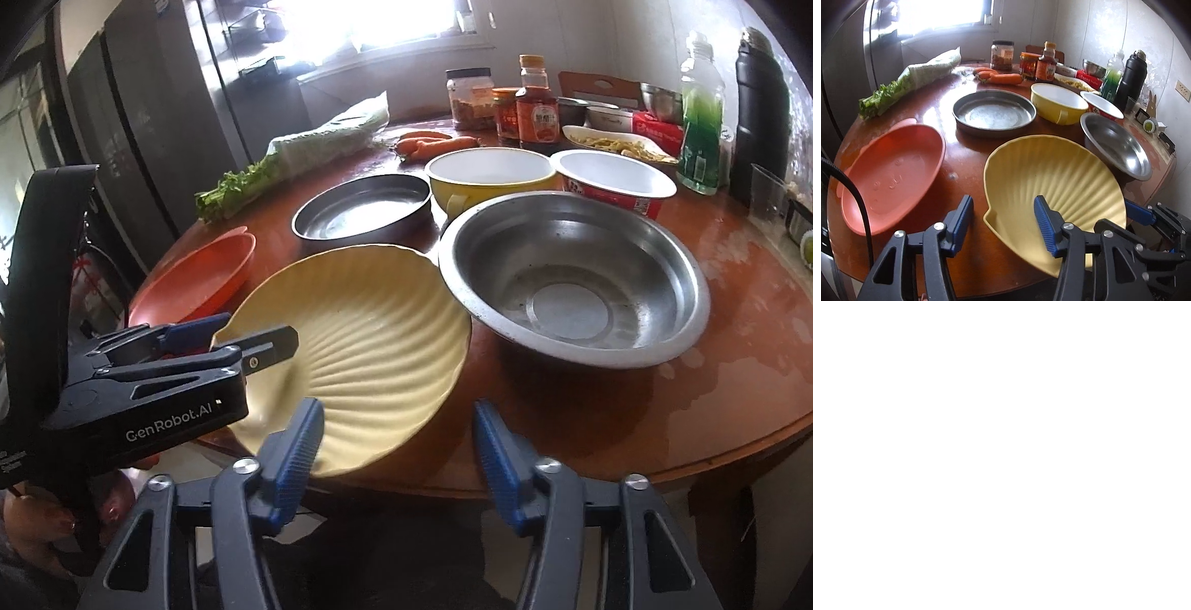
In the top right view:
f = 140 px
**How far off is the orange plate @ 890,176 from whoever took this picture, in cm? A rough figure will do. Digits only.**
13

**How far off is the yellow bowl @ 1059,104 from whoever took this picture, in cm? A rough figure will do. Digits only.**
19

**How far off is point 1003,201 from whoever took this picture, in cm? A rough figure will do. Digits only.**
12

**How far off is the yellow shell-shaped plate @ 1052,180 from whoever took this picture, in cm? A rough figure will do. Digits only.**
15

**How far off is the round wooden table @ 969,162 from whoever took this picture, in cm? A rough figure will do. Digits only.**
16

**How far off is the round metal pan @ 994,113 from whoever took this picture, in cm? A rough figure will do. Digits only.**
24

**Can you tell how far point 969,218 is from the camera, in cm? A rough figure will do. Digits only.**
11

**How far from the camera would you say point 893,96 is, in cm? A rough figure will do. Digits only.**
23

